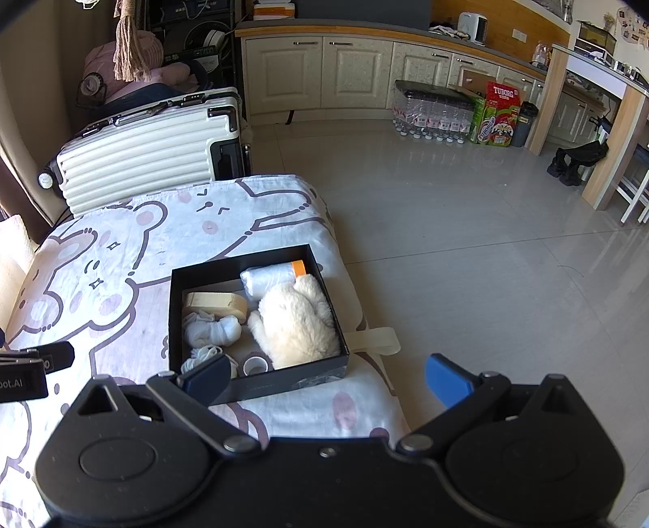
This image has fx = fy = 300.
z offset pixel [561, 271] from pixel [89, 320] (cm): 39.0
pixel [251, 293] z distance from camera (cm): 39.6
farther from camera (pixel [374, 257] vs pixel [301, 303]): pixel [374, 257]
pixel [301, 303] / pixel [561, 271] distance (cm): 89.8
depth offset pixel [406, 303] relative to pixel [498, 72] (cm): -58.9
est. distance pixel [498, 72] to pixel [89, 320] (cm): 209.4
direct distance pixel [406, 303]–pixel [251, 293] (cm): 38.6
